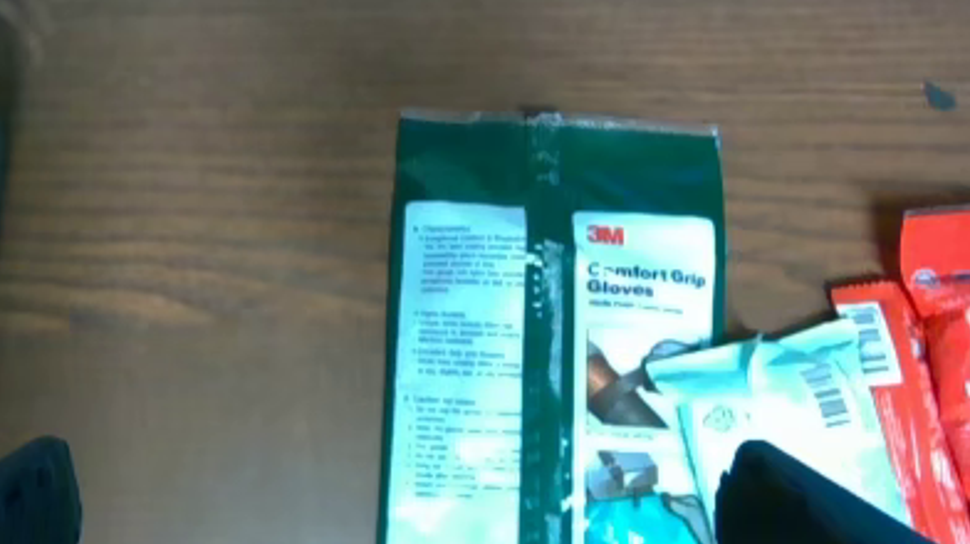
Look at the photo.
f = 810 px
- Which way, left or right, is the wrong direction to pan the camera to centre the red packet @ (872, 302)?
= left
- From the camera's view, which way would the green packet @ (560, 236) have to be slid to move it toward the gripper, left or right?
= left
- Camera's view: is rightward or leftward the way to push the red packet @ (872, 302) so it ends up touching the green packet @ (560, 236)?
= leftward
